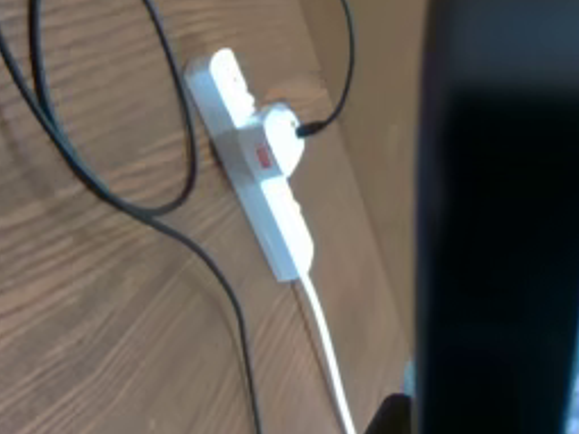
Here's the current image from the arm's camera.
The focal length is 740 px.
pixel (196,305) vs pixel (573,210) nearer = pixel (573,210)
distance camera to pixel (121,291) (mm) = 450
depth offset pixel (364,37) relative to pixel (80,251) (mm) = 547
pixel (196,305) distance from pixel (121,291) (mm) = 86
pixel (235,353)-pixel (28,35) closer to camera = pixel (28,35)
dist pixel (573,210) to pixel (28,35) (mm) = 424
